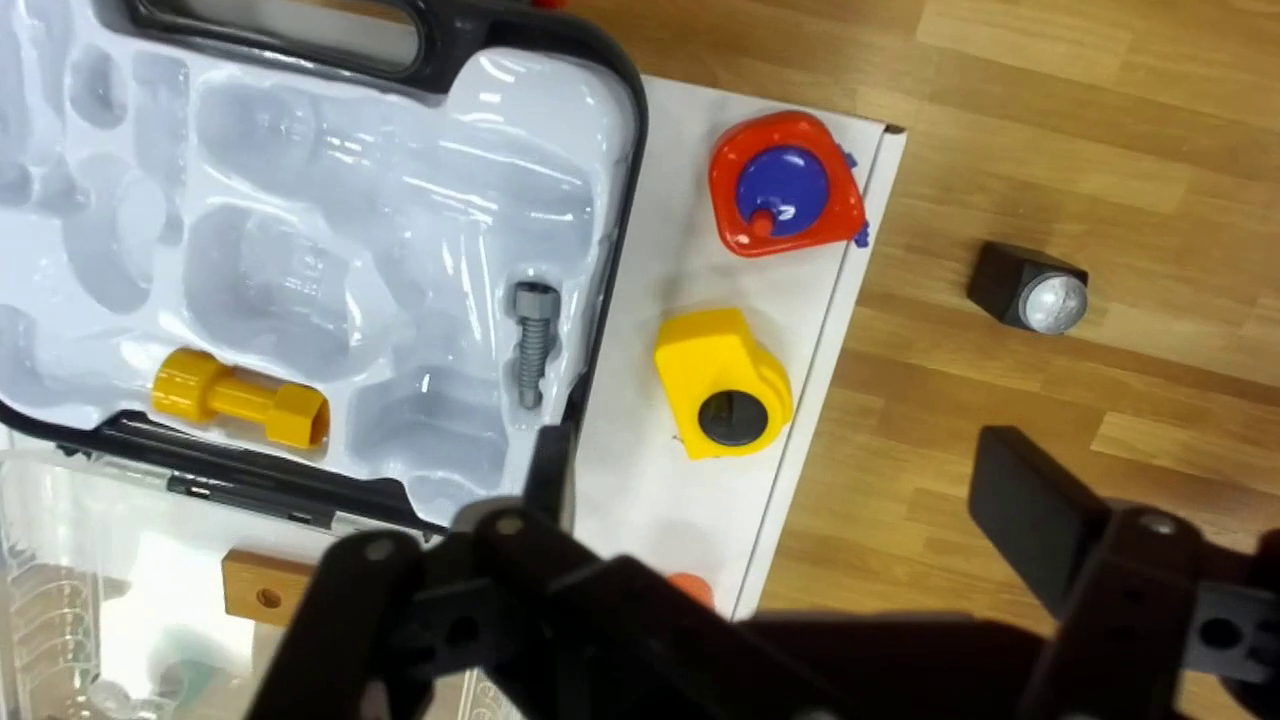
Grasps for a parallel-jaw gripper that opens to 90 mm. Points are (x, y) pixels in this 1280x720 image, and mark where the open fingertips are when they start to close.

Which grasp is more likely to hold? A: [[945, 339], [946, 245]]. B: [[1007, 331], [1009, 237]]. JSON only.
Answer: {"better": "B", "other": "misses"}

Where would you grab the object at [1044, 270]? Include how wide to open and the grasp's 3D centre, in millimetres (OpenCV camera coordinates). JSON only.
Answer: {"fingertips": [[987, 334], [1074, 238]], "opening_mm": 65, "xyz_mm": [210, -41, 396]}

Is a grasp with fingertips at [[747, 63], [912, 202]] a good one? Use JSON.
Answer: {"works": false, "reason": "slips"}

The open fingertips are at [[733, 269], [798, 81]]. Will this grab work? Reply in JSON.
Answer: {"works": true}

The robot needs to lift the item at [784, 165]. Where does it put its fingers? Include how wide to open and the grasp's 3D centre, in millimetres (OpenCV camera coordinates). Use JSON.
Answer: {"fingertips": [[699, 249], [858, 121]], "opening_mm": 81, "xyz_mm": [56, -73, 304]}

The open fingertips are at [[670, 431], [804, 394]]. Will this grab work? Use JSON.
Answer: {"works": true}

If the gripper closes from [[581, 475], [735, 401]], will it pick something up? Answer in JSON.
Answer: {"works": false, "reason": "finger_hits_object"}

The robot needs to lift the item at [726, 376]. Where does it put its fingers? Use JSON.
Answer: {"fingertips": [[648, 390], [804, 351]]}

